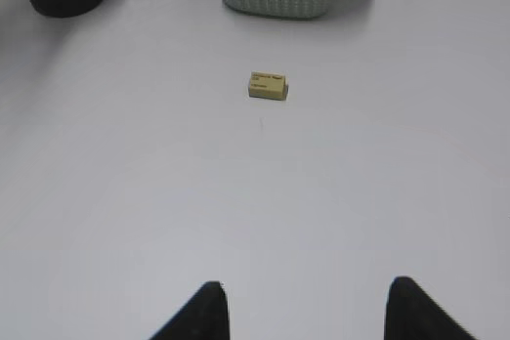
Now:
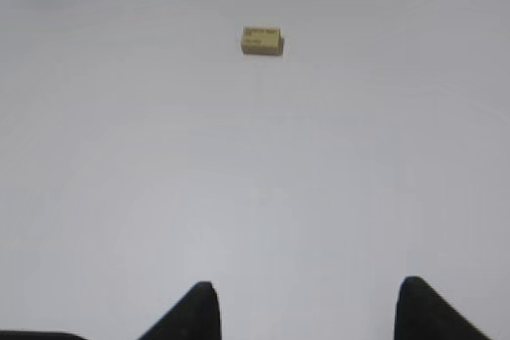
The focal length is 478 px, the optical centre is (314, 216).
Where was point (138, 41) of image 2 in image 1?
[150, 80]
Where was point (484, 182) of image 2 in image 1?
[473, 227]
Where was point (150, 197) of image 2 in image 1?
[151, 225]
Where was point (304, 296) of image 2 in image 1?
[295, 328]
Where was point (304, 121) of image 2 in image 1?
[303, 161]
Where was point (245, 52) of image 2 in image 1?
[251, 95]
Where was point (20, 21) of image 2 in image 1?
[38, 55]
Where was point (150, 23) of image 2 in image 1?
[164, 65]
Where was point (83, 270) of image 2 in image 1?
[78, 291]
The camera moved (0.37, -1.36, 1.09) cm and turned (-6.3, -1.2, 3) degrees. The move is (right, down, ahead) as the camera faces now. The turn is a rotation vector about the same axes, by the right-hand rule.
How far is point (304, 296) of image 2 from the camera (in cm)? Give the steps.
Match in image 1: (295, 328)
Lens distortion: small
Corrected for the turn = (295, 328) rotated by (6.3, 1.2, -3) degrees = (310, 274)
Parallax in y = 274 − 296 = -22 px
Pixels from centre = 274 − 216 = 58 px
Depth = (focal length × move down − pixels from centre × move ahead) ÷ parallax = (478 × (-1.36) − 58 × 1.09) ÷ (-22) = (-650.08 − 63.22) ÷ (-22) = -713.3 ÷ (-22) = 32.4 cm
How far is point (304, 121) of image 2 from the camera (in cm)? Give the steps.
Match in image 1: (303, 161)
Lens distortion: small
Corrected for the turn = (303, 161) rotated by (6.3, 1.2, -3) degrees = (309, 107)
Parallax in y = 107 − 121 = -14 px
Pixels from centre = 107 − 216 = -109 px
Depth = (focal length × move down − pixels from centre × move ahead) ÷ parallax = (478 × (-1.36) − (-109) × 1.09) ÷ (-14) = (-650.08 − (-118.81)) ÷ (-14) = -531.27 ÷ (-14) = 37.9 cm
